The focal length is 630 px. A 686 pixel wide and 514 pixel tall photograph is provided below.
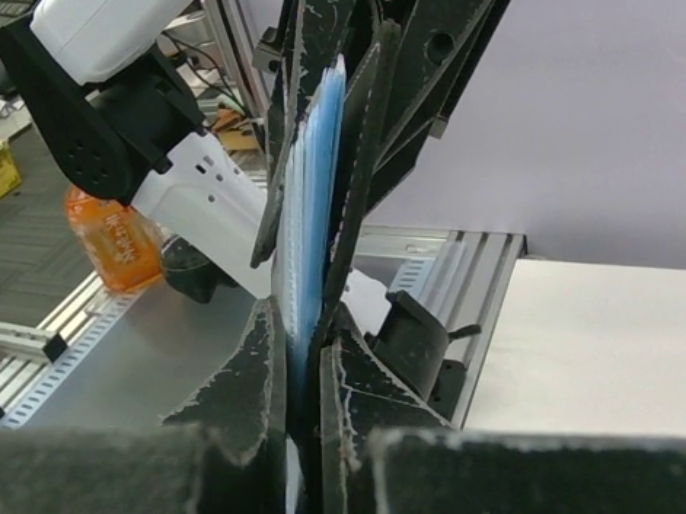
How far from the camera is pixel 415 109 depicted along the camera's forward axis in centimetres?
19.1

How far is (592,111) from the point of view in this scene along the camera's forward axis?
2.047ft

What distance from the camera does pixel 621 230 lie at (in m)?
0.692

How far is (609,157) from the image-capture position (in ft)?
2.125

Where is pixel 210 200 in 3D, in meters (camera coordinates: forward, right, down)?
(0.426, -0.091, -0.039)

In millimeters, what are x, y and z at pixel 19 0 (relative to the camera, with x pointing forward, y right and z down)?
(615, -329, -260)

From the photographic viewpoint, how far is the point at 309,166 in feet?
0.394

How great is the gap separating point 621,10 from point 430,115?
443mm

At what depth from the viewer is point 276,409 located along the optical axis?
0.279ft

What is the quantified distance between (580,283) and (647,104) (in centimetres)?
18.8

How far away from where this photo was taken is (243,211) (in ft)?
1.427

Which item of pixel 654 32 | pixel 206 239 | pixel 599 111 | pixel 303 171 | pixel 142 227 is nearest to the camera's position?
pixel 303 171

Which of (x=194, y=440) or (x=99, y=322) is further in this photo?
(x=99, y=322)

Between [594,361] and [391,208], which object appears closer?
[594,361]

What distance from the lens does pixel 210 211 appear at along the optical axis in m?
0.427

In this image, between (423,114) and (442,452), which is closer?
(442,452)

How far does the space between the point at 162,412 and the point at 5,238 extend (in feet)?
8.371

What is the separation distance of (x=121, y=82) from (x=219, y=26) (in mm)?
324

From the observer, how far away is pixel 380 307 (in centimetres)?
46.8

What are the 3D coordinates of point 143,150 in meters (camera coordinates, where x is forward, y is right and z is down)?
(0.404, -0.131, -0.069)

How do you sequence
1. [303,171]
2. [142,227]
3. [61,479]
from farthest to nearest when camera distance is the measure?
[142,227] → [303,171] → [61,479]

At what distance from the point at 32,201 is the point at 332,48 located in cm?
325.2

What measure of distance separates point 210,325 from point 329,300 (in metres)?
0.655
